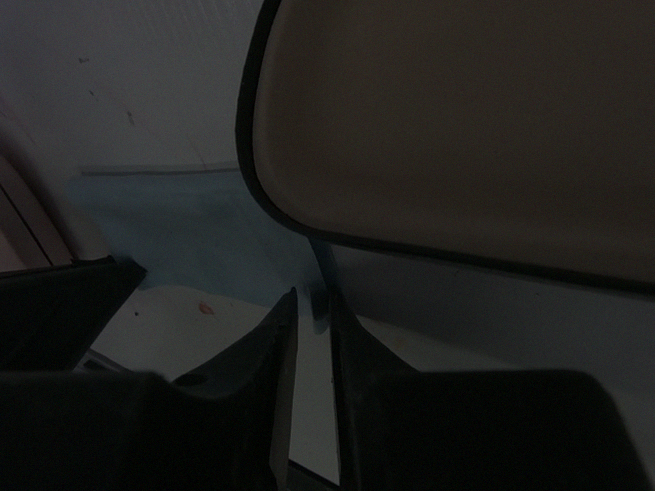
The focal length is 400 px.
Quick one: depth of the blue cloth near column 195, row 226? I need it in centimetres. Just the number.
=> 16.2
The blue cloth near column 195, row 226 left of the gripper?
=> Yes
